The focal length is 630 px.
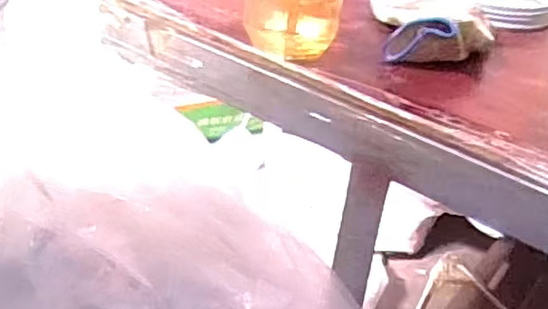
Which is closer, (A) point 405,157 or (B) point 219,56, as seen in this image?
(A) point 405,157

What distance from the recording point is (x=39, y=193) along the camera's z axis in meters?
0.541

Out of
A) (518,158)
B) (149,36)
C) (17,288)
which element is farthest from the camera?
(149,36)

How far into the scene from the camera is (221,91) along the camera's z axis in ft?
1.869

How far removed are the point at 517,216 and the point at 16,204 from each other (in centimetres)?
40.0

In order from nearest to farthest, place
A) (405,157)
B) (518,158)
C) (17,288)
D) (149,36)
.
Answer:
1. (518,158)
2. (405,157)
3. (17,288)
4. (149,36)

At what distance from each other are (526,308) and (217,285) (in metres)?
0.884

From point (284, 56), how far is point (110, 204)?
0.619ft

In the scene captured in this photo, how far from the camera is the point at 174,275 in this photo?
21.10 inches

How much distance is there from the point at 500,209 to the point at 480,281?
757mm

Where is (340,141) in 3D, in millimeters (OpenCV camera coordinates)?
(53, -10, 501)

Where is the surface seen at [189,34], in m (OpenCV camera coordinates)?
(-0.074, -0.105, 0.562)

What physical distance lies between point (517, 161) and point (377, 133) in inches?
4.12

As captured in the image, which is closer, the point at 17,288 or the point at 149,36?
the point at 17,288

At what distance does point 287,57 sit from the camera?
1.636 feet

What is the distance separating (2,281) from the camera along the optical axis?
1.755 ft

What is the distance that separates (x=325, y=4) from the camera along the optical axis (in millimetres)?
498

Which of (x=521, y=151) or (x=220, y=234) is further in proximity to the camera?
(x=220, y=234)

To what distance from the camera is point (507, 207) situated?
0.458 m

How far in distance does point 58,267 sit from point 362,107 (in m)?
0.276

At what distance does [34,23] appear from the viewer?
140.9 cm

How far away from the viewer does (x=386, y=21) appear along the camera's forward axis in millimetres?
578

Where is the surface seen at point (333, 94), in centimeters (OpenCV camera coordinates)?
(4.7, -4.7, 49.3)
